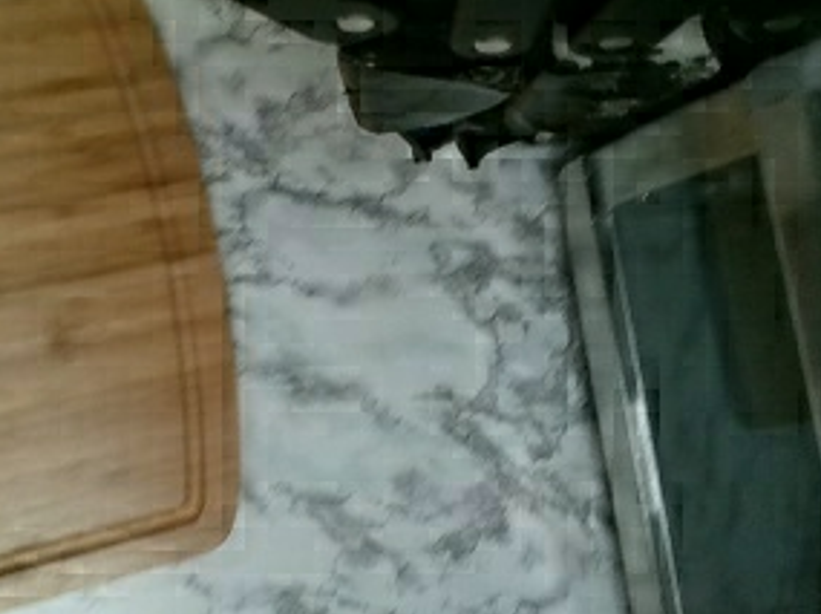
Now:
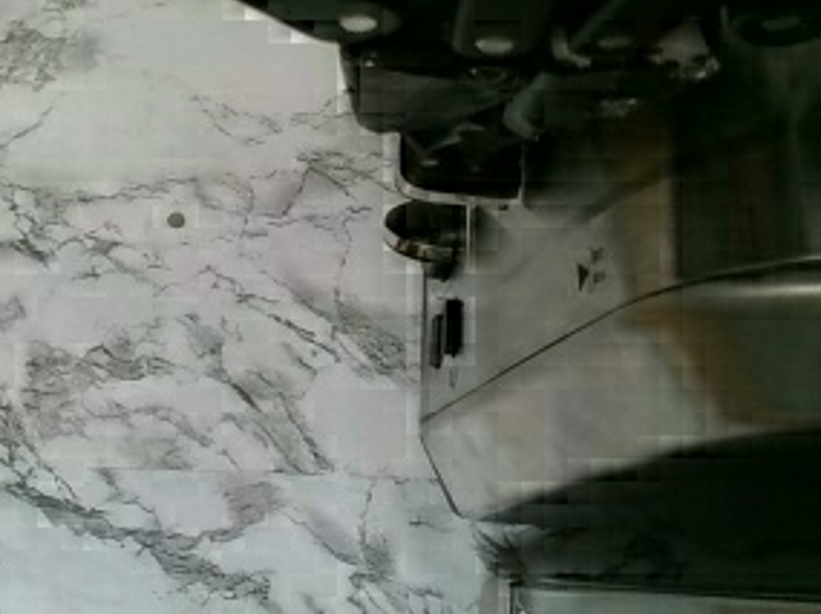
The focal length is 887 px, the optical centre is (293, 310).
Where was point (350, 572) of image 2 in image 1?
[474, 201]
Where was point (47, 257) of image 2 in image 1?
[248, 44]
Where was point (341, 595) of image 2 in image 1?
[472, 214]
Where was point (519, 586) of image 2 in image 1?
[594, 161]
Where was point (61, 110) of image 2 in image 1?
out of view
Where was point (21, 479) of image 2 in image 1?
[275, 183]
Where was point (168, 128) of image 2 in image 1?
out of view
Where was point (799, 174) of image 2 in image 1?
out of view
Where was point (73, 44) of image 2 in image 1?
out of view
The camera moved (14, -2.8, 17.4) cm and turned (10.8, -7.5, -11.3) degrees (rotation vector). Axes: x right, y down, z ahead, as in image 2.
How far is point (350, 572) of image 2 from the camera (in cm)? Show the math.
In image 1: (474, 201)
Lens distortion: small
With the camera's turn undone = (474, 201) rotated by (-10.8, 7.5, 11.3) degrees = (600, 418)
Disparity in x = 600 - 350 = 250 px
Pixels from centre = 600 - 293 = 307 px
Depth = (focal length × move right - pixels from centre × move ahead) / disparity = (887 × 14 - 307 × 17.4) / 250 = (12418 - 5341.8) / 250 = 7076.2 / 250 = 28.3 cm
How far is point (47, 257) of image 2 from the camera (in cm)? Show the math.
In image 1: (248, 44)
Lens distortion: small
With the camera's turn undone = (248, 44) rotated by (-10.8, 7.5, 11.3) degrees = (399, 224)
Disparity in x = 399 - 47 = 352 px
Pixels from centre = 399 - 293 = 106 px
Depth = (focal length × move right - pixels from centre × move ahead) / disparity = (887 × 14 - 106 × 17.4) / 352 = (12418 - 1844.4) / 352 = 10573.6 / 352 = 30.0 cm
